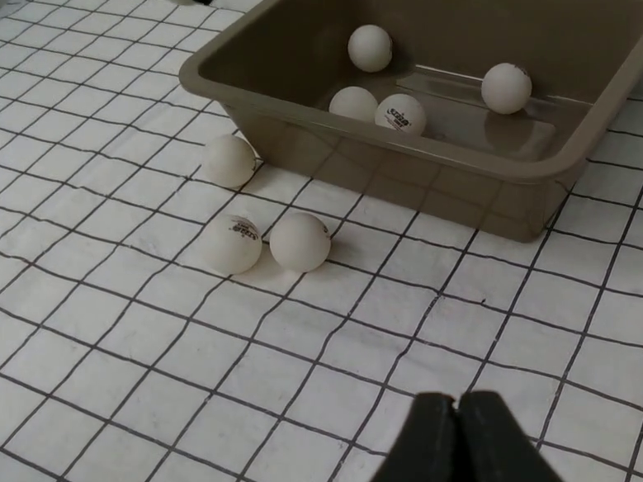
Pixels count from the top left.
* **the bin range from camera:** 0.63 meters
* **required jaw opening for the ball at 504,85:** 0.04 meters
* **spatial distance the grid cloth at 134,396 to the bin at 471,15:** 0.40 meters
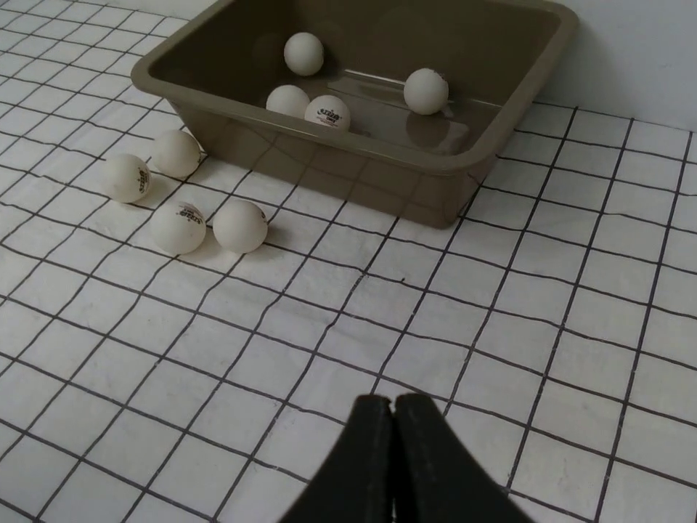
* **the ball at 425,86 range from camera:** 0.59 meters
